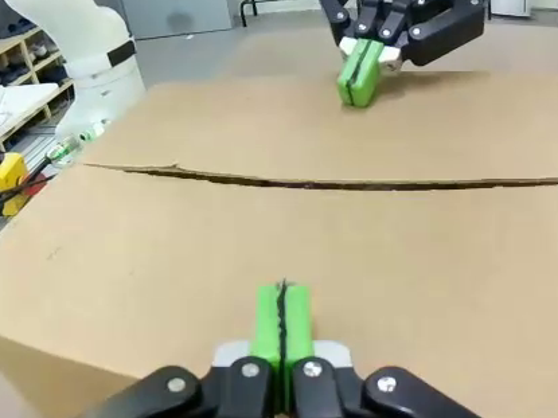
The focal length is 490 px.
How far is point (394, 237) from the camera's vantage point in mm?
194

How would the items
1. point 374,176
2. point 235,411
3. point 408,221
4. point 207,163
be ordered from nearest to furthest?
1. point 235,411
2. point 408,221
3. point 374,176
4. point 207,163

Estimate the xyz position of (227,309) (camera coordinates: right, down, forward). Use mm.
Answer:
(-18, 36, 170)

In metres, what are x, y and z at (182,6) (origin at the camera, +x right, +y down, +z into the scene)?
(-0.790, -1.669, 3.658)

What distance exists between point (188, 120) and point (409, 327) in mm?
203

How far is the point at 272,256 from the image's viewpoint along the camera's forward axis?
19.5 cm

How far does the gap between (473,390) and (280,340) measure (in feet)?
0.212

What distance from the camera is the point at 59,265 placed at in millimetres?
205

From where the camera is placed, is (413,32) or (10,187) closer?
(413,32)

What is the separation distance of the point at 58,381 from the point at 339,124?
0.199 meters

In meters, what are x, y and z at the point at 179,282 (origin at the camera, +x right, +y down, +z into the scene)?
(-0.040, 0.030, 0.188)

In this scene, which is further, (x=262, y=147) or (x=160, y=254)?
(x=262, y=147)

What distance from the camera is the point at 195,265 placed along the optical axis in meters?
0.195

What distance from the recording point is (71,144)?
0.729 m

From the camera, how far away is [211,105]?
1.035 feet

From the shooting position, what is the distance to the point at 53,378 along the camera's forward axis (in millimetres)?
184

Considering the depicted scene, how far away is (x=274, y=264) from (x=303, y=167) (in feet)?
0.223

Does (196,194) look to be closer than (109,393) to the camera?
No

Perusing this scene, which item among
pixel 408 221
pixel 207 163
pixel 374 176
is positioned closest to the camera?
pixel 408 221

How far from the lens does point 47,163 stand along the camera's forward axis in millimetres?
698

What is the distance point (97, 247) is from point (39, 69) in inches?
121.53

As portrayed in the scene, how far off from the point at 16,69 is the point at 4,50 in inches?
11.16

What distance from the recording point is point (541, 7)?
3317 mm
